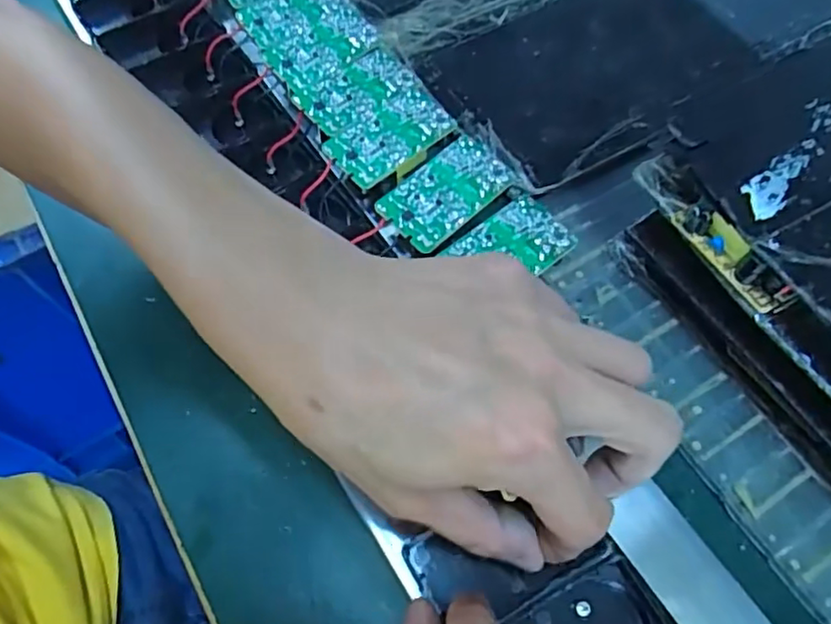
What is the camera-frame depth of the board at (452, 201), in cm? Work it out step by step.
Edges: (397, 232), (492, 154)
Actual size parallel to the image plane ≈ 6.0 cm
Size in the image = √((492 − 397)² + (232 − 154)²) = 123 px
Focal length ≈ 610 px
Depth = focal length × actual size / size in the image = 610 × 6.0 / 123 = 29.8 cm
